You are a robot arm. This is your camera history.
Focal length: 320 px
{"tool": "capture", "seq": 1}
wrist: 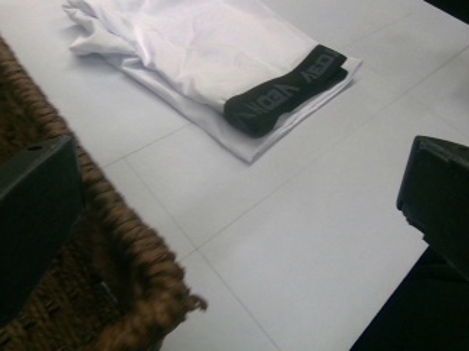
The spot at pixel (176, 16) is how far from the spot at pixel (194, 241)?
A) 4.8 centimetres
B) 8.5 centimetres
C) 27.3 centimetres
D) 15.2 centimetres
C)

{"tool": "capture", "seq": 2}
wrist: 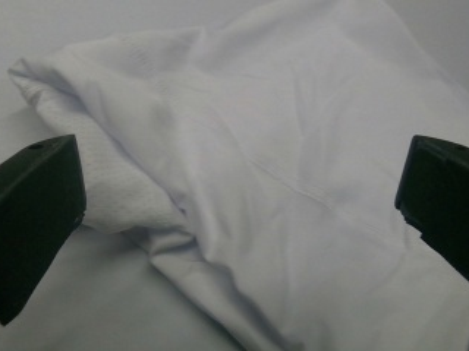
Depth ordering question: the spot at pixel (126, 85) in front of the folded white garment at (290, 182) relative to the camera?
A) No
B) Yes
B)

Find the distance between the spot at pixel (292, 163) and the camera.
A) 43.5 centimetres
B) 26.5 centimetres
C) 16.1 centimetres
C)

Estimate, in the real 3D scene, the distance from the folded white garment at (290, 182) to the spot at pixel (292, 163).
1.1 centimetres

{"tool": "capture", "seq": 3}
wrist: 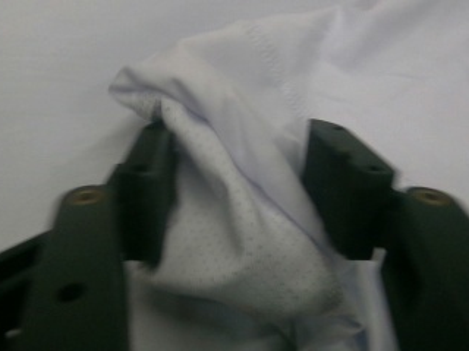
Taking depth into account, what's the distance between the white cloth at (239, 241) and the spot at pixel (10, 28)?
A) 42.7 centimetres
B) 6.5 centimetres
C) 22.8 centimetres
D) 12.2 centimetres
D)

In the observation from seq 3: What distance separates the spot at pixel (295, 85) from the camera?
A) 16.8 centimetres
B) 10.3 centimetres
B)

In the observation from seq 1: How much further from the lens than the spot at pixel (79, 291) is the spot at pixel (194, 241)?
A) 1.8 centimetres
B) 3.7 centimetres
B)

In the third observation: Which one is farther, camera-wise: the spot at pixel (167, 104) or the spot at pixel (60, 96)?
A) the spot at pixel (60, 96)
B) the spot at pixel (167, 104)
A)

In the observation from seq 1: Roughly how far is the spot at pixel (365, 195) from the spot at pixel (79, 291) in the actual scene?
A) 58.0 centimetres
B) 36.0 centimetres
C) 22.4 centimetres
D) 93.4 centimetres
C)

